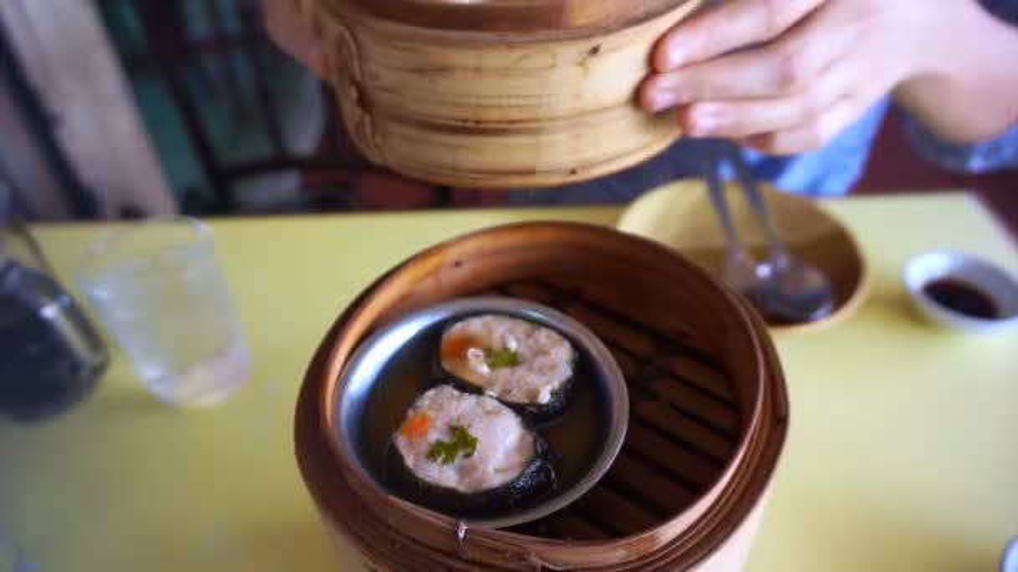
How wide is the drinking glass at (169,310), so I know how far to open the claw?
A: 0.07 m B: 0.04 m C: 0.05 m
A
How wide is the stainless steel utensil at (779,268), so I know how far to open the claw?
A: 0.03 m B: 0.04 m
B
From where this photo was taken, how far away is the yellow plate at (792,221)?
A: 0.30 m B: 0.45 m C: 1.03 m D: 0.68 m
D
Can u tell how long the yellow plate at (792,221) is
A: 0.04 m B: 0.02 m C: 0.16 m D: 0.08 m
C
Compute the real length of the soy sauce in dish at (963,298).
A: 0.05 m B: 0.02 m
A
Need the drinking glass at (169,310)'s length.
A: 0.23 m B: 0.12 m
B
